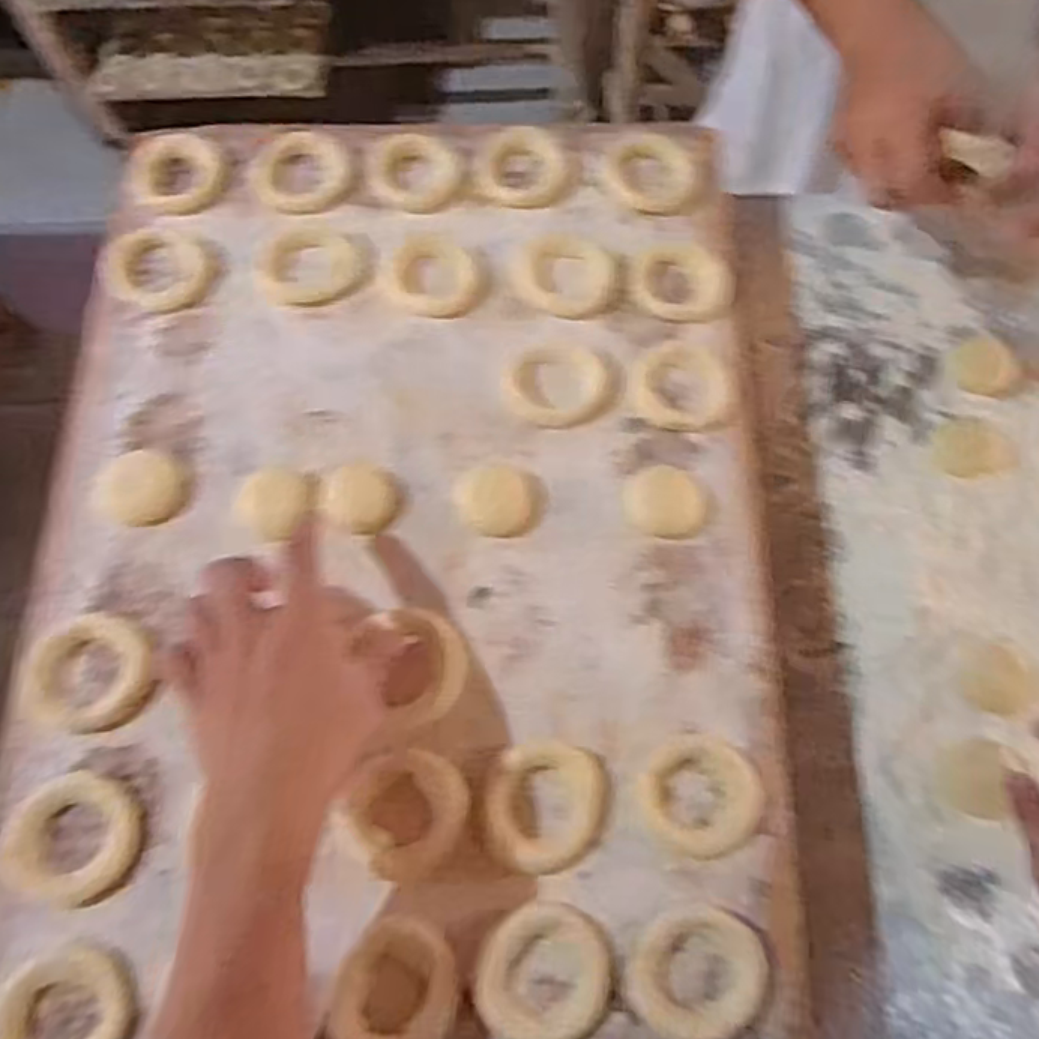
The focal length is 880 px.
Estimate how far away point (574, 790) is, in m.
0.462
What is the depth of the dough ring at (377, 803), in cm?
46.4
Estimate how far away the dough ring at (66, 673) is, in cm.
48.8
